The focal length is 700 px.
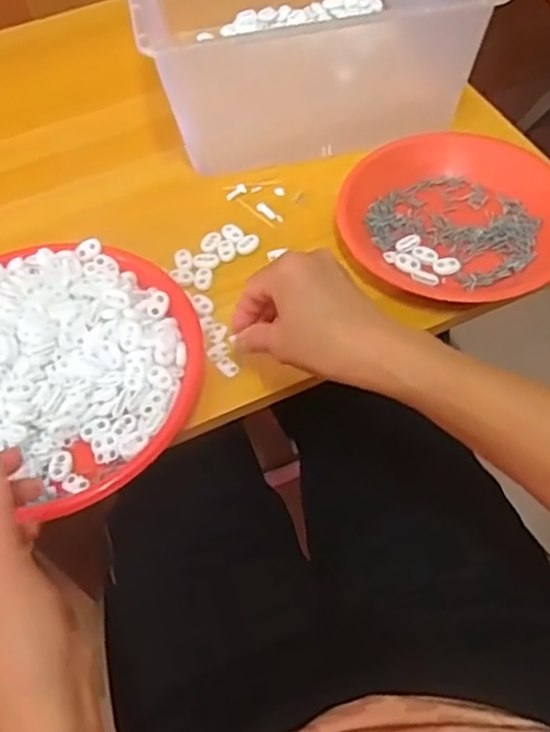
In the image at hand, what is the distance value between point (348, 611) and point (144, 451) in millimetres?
187

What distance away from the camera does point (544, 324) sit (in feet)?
3.58

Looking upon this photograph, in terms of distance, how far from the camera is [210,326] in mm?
555

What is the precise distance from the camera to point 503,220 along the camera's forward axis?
0.60m

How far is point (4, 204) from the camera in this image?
0.63 m

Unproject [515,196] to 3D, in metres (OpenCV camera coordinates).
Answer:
(0.211, -0.148, 0.613)

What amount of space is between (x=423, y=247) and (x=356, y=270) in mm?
61

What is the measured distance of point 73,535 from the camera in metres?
0.83

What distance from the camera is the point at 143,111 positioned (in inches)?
26.78

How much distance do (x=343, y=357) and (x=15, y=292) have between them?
265 millimetres

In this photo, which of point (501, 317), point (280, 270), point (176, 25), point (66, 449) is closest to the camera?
point (280, 270)

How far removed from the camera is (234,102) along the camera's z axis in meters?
0.73

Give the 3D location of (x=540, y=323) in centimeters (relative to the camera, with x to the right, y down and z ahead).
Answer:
(41.7, -6.6, 109.3)

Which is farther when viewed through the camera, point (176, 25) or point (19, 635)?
point (176, 25)

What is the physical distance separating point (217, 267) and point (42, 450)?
0.679ft

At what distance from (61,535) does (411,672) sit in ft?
1.62

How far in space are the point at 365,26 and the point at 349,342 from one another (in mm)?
433

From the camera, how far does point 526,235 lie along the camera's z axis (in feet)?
1.93

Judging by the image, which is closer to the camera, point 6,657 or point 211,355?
point 6,657

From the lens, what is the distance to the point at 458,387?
0.39 meters

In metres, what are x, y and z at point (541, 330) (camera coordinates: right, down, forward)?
(0.419, -0.056, 1.095)

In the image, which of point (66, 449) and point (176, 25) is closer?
point (66, 449)

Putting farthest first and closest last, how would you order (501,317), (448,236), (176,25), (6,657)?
(501,317), (176,25), (448,236), (6,657)
